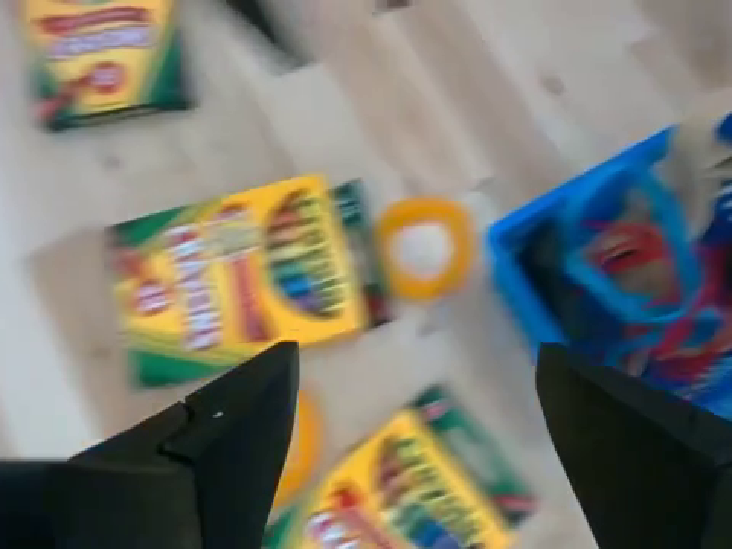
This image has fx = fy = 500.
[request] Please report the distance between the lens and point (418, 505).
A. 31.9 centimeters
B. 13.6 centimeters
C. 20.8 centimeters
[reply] C
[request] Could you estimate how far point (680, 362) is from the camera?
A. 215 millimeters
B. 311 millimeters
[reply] A
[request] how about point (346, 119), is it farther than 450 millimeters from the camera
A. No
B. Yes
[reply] A
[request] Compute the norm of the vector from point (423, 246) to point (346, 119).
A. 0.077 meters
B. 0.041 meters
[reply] A
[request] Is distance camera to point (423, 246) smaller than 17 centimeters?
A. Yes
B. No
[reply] B
